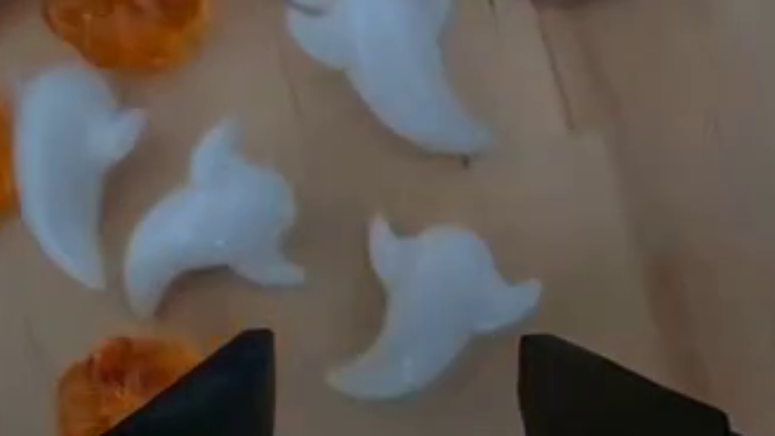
Suppose the white ghost trinket at (453,302) stays put and the orange trinket at (114,382) is blown away from it. Would the orange trinket at (114,382) drift to the right in the photo?
A) yes B) no
B
After the wrist spins the camera half a turn around its viewing axis, where would the white ghost trinket at (453,302) be relative to the orange trinket at (114,382): left or right?
A) left B) right
A
